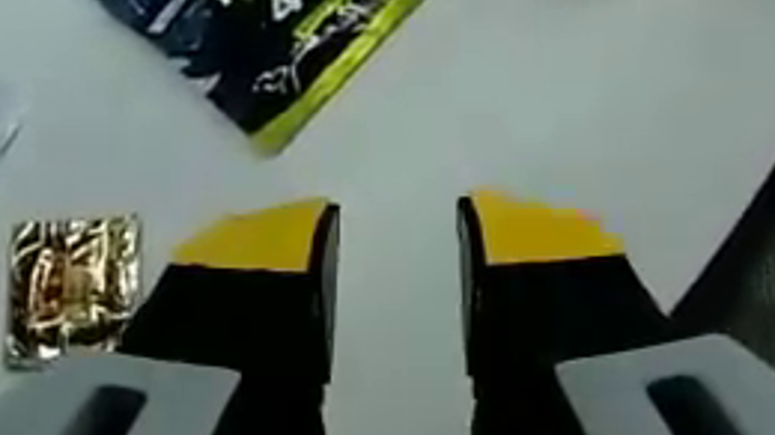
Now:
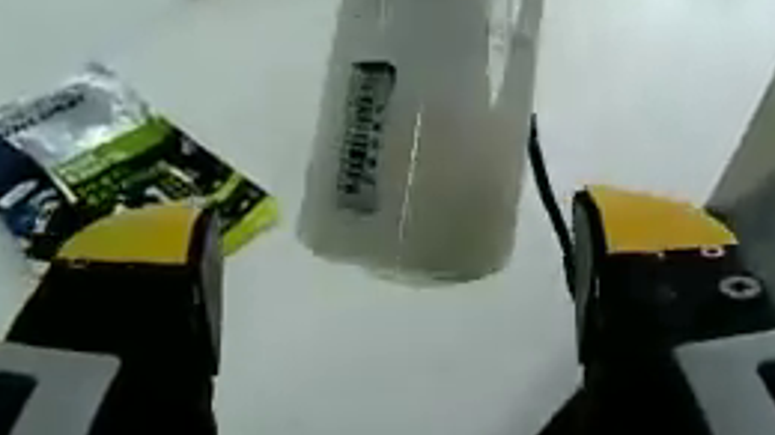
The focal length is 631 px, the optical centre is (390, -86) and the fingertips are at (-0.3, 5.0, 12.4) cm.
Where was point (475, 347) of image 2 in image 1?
[697, 57]
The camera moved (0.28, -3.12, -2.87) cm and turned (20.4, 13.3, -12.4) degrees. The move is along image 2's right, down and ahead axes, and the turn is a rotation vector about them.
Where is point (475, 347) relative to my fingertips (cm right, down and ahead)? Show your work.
In image 1: (697, 57)
Lens distortion: too large to triangulate
Depth by eye: about 22.1 cm
Right of the camera: about 3.6 cm
Down from the camera: about 18.4 cm
From the fingertips = (right, down, depth) - fingertips = (3.6, 18.4, 22.1) - (-0.3, 5.0, 12.4) = (3.9, 13.4, 9.7) cm
Between the fingers? no
